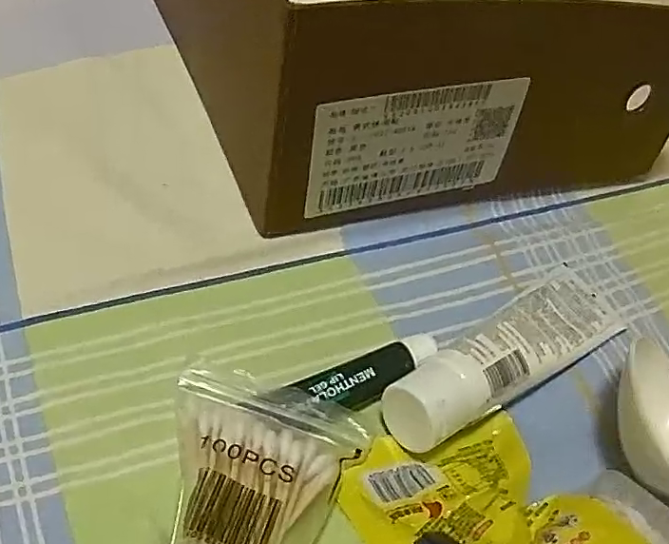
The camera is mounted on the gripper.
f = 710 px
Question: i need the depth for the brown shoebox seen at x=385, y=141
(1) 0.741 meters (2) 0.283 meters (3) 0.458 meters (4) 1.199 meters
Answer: 2

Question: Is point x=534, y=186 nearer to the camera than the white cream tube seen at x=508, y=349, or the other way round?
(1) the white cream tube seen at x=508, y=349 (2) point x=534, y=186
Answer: 1

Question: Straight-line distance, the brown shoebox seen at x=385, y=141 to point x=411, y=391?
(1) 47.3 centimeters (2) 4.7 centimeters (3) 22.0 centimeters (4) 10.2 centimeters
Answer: 4

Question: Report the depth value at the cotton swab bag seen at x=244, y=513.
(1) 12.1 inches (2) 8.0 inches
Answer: 2

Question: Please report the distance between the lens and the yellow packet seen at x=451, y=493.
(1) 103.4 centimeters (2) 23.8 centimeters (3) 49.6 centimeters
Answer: 2

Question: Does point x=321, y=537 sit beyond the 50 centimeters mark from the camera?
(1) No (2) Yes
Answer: 1

